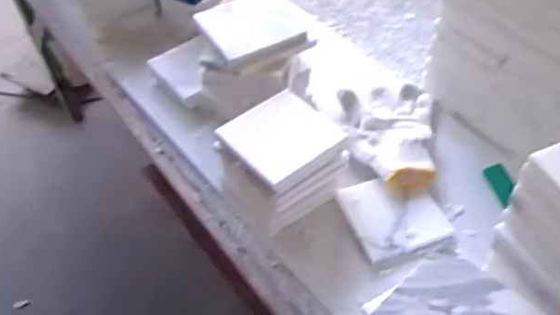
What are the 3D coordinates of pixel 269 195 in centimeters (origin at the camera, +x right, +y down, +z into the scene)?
(-1.0, 4.0, 59.1)

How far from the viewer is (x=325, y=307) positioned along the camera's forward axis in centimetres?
58.7

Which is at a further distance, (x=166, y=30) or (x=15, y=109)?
(x=15, y=109)

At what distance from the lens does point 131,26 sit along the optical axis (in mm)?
907

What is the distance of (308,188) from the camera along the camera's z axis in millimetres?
612

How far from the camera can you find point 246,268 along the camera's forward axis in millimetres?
633

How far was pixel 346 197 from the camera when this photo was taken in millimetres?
661

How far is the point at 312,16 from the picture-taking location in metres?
0.94

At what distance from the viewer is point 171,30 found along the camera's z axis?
0.93 meters

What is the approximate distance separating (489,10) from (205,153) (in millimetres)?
379

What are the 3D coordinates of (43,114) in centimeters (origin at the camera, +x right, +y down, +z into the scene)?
(-83.3, -14.9, 205.0)

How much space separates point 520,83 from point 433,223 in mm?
193

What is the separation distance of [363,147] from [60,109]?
1619mm

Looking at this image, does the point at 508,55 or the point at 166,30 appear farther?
the point at 166,30

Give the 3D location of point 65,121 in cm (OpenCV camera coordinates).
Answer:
(-76.5, -12.4, 207.3)

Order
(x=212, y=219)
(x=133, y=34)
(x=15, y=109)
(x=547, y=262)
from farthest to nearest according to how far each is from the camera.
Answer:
(x=15, y=109)
(x=133, y=34)
(x=212, y=219)
(x=547, y=262)

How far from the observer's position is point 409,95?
2.543 ft

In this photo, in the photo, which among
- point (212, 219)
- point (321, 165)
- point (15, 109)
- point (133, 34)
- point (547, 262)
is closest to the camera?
point (547, 262)

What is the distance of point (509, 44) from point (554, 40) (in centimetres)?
5.8

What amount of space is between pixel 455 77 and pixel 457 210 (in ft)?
0.60

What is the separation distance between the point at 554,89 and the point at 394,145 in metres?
0.19

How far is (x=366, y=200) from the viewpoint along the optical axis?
65.5 cm

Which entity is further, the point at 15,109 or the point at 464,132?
the point at 15,109
